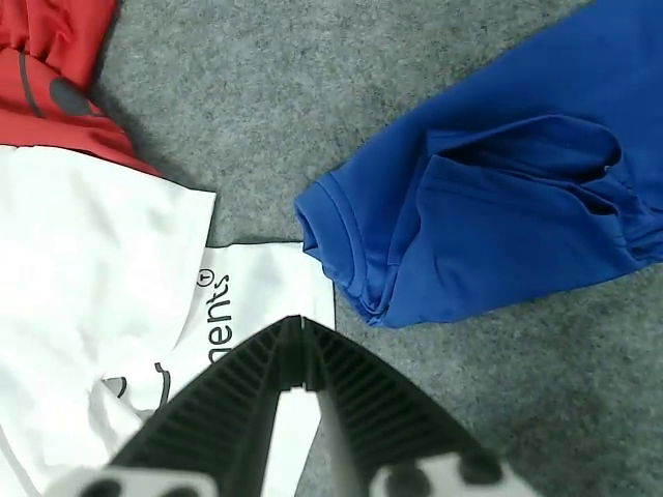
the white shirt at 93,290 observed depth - 0.257m
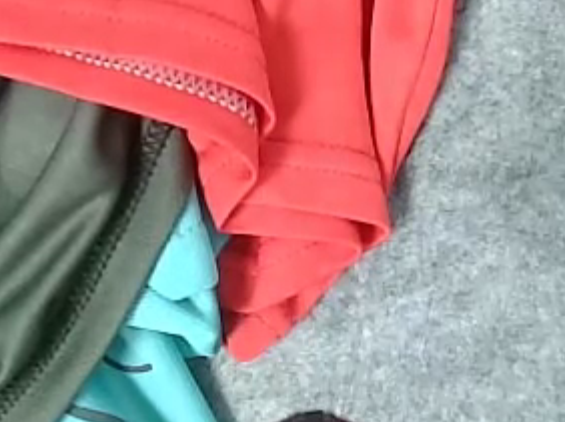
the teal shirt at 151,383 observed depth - 0.251m
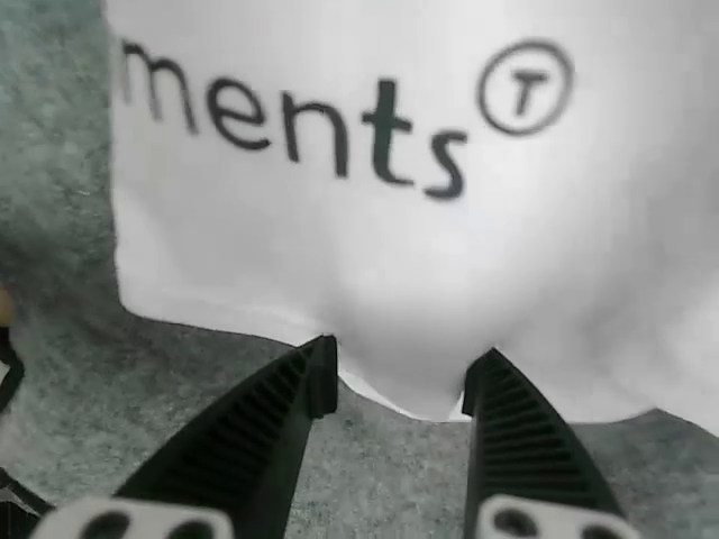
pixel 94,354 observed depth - 0.166m
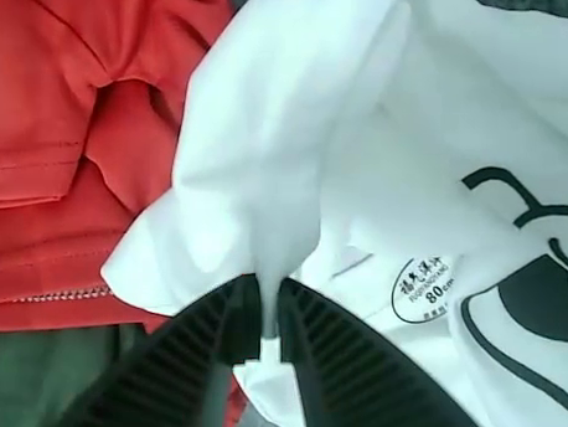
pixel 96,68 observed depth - 0.181m
